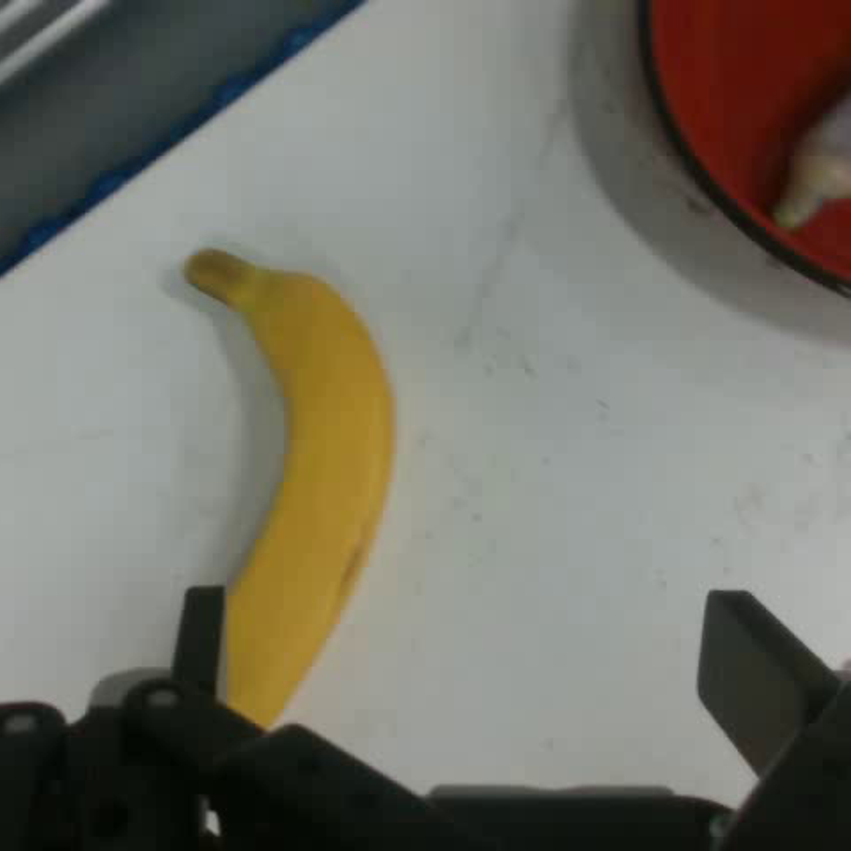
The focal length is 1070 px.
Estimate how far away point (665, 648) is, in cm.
38.3
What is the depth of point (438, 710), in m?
0.385
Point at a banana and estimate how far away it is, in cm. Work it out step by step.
Pixel: (312, 481)
Opposite edges: (283, 269), (314, 660)
Size in the image = sqrt((314 - 283)^2 + (660 - 269)^2) = 392 px
True size ≈ 14.4 cm
Depth = focal length * true size / size in the image = 1070 * 14.4 / 392 = 39.3 cm
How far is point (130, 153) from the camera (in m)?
0.505
